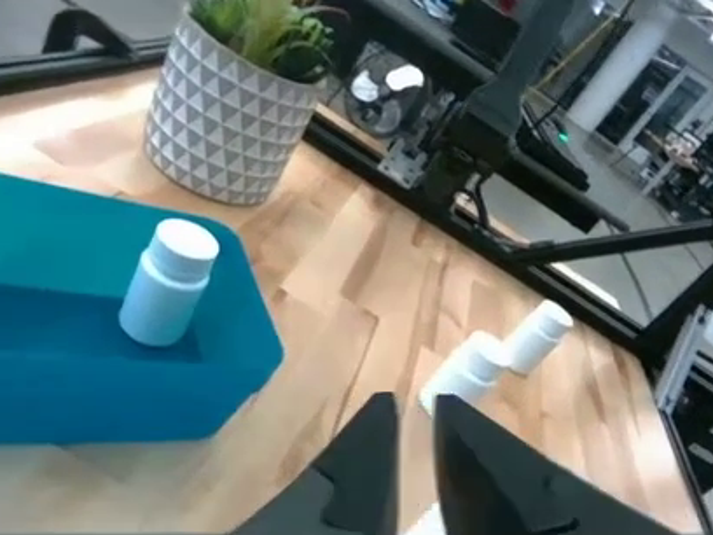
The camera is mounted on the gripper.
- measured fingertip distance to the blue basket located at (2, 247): 29.8 centimeters
